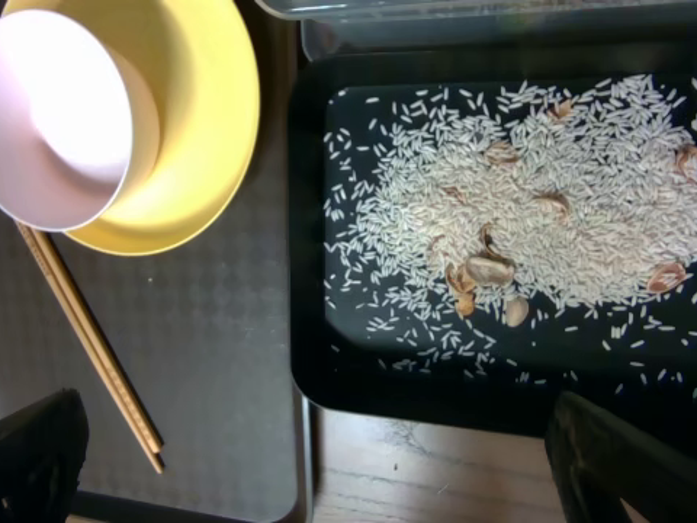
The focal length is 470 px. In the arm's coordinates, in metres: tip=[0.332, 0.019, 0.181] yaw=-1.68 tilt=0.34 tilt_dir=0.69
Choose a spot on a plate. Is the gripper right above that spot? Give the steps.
Plate: at (180, 38)
Going straight down, the gripper lands at: (392, 258)
Gap right in the image ~ -0.128 m
Gap up in the image ~ 0.128 m
Image right, in the arm's axes = (cos(yaw), sin(yaw)) = (cos(-1.68), sin(-1.68)) = (-0.109, -0.994)
Image up, in the arm's axes = (-sin(yaw), cos(yaw)) = (0.994, -0.109)
Move = gap right * image right + gap up * image up = -0.128 * (-0.109, -0.994) + 0.128 * (0.994, -0.109) = (0.141, 0.113) m
New position = tip + move = (0.332, 0.019) + (0.141, 0.113) = (0.473, 0.132) m
Length of the move = sqrt(0.141**2 + 0.113**2) = 0.181 m
Lined up (within 0.02 m)? 0.181 >= 0.02, so no
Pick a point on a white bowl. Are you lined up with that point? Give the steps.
White bowl: at (58, 125)
Going straight down, the gripper lands at: (392, 258)
Gap right in the image ~ -0.220 m
Gap up in the image ~ 0.079 m
Image right, in the arm's axes = (cos(yaw), sin(yaw)) = (cos(-1.68), sin(-1.68)) = (-0.109, -0.994)
Image up, in the arm's axes = (-sin(yaw), cos(yaw)) = (0.994, -0.109)
Move = gap right * image right + gap up * image up = -0.220 * (-0.109, -0.994) + 0.079 * (0.994, -0.109) = (0.103, 0.210) m
New position = tip + move = (0.332, 0.019) + (0.103, 0.210) = (0.435, 0.229) m
Length of the move = sqrt(0.103**2 + 0.210**2) = 0.234 m
Lined up (within 0.02 m)? 0.234 >= 0.02, so no
